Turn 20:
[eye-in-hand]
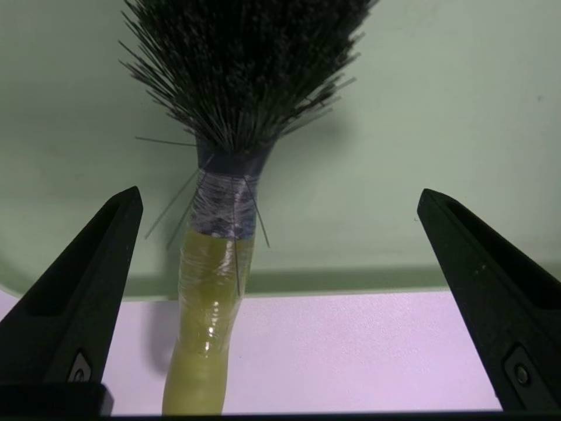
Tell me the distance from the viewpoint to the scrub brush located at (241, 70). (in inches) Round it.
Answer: 4 inches.
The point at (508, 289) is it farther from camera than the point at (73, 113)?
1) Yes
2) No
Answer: 2)
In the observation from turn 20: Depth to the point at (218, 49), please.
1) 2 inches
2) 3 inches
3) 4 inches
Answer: 3)
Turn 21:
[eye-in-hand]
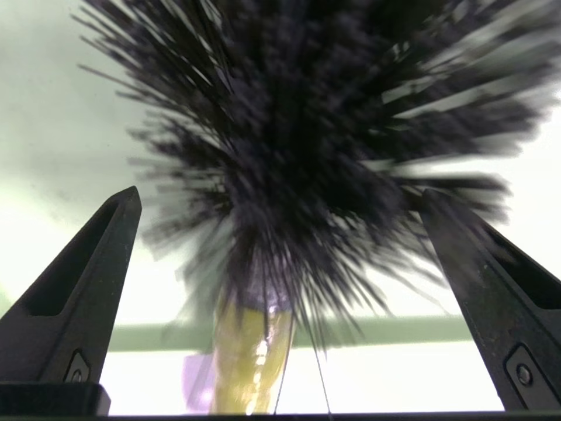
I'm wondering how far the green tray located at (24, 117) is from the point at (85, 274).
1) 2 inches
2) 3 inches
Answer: 2)
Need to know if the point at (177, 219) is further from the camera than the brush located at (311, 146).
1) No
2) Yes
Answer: 2)
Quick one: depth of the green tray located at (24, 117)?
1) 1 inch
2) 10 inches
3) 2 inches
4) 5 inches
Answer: 4)
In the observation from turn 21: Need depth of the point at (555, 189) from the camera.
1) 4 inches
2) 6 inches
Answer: 2)
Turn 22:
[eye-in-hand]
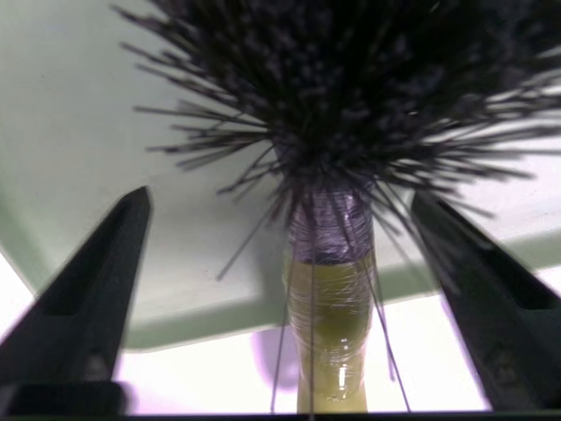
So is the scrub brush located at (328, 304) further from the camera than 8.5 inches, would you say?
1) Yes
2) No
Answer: 2)
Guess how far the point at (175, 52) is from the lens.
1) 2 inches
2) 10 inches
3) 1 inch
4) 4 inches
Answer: 4)
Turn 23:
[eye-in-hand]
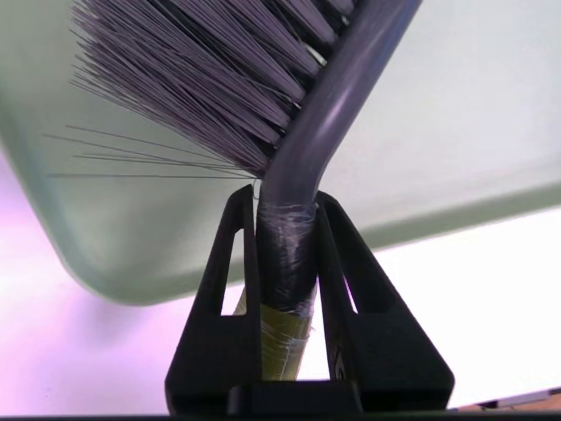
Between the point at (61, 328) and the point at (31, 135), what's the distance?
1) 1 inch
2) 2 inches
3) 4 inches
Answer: 3)
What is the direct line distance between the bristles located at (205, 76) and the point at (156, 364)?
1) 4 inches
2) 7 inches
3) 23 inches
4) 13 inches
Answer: 2)
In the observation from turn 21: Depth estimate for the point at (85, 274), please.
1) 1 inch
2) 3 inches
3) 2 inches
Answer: 2)
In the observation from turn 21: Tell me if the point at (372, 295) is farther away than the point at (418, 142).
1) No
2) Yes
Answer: 2)
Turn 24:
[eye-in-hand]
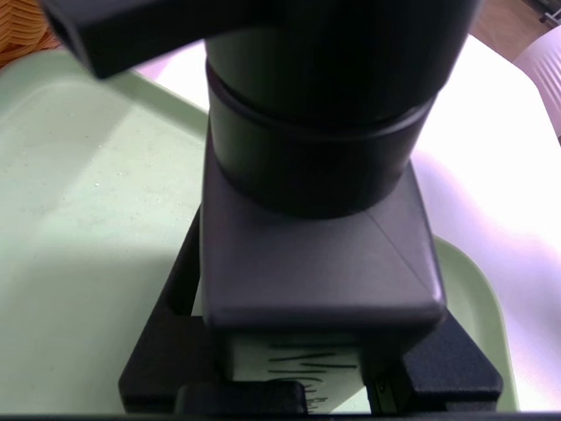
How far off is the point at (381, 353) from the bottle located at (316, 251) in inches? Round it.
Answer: 1 inch.
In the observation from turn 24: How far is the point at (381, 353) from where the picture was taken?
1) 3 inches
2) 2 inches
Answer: 1)
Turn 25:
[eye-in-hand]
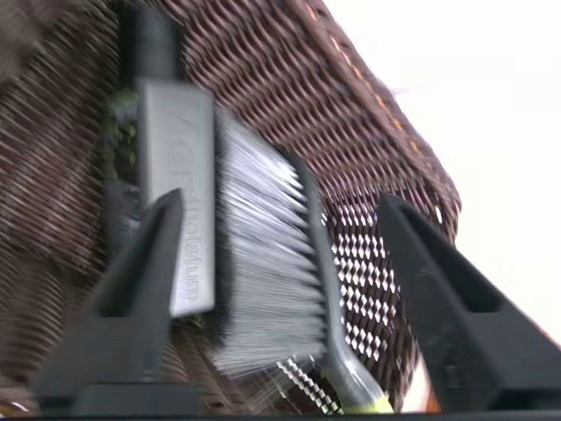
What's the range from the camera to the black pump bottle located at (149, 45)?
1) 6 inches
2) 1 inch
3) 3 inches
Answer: 1)
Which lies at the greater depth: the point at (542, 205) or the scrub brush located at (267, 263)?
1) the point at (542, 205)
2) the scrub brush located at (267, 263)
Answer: 1)
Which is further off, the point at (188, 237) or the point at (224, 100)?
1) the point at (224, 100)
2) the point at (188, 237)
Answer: 1)
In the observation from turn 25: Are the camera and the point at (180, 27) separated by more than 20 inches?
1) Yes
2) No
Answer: 2)
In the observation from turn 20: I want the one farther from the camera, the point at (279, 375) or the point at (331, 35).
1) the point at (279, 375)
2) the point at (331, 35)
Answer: 1)
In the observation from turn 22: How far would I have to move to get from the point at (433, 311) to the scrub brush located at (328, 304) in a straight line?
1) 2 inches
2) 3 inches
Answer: 2)
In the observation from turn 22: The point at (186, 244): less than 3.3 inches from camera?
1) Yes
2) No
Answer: 2)
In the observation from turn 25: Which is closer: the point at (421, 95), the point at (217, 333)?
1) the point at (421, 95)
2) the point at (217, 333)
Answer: 2)
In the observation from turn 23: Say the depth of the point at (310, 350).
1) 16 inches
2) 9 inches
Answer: 2)
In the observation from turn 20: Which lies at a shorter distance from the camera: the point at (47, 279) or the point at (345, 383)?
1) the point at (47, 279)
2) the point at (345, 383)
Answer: 1)
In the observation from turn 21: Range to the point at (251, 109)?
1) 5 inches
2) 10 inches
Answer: 1)
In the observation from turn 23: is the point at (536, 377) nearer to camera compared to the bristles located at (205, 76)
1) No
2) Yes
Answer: 1)
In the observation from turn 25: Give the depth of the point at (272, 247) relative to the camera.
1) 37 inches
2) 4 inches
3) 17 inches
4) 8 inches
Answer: 4)
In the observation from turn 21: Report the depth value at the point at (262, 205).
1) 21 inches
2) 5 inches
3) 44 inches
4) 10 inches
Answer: 2)
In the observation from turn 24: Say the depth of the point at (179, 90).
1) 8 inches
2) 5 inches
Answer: 1)
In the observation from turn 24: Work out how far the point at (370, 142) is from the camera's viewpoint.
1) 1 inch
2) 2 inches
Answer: 2)
